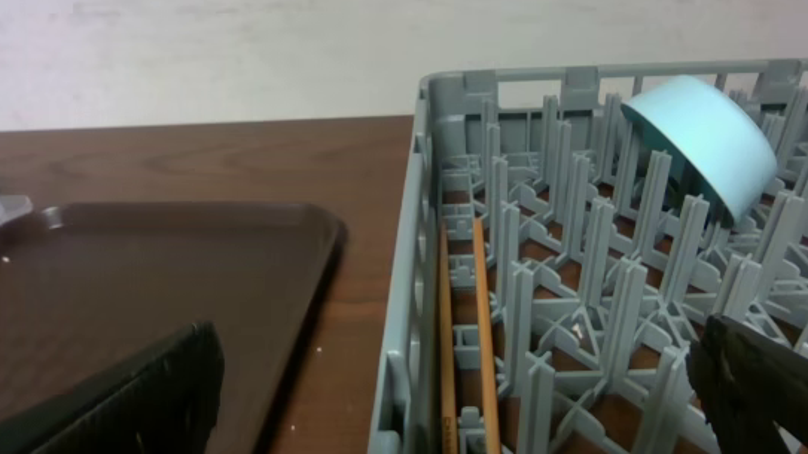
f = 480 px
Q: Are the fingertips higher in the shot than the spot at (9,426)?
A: Yes.
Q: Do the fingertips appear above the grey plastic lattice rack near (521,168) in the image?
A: No.
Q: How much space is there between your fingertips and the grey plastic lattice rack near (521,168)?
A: 0.374 m, roughly.
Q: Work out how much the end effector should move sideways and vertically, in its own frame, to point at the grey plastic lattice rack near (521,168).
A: It's 0.066 m right and 0.107 m down.
